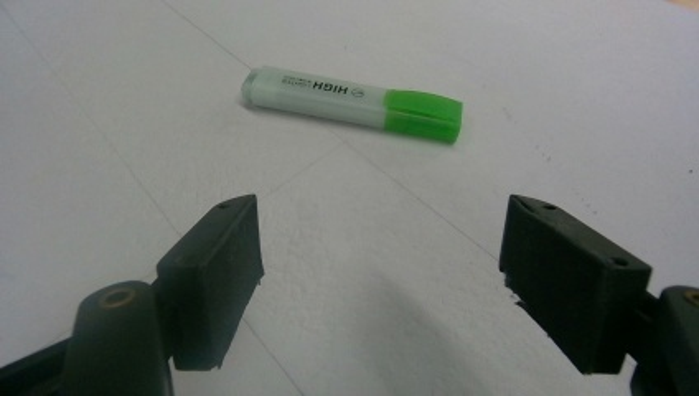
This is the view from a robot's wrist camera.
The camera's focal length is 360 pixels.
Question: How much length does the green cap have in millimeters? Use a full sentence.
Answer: Taking its longest dimension, the green cap measures about 39 mm.

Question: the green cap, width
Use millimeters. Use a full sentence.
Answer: The green cap has a width of 24 mm.

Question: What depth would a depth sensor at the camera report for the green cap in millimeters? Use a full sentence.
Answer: Seen from the camera, the green cap lies at a depth of 187 mm.

